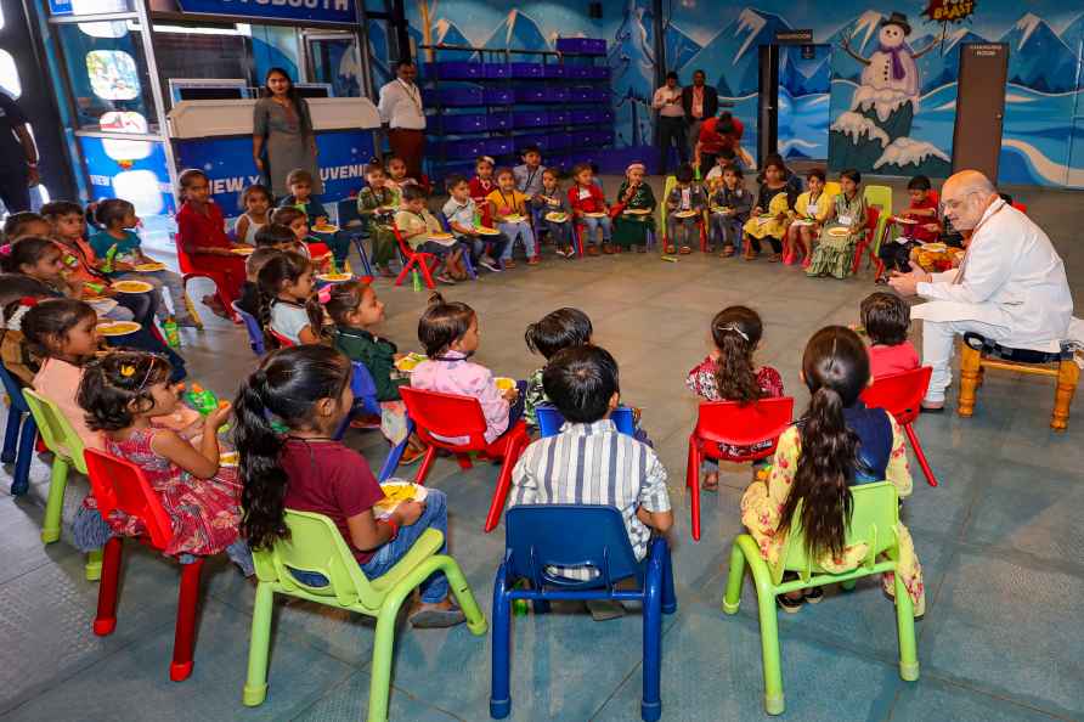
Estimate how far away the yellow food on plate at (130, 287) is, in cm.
466.0
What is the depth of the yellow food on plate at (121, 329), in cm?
379.9
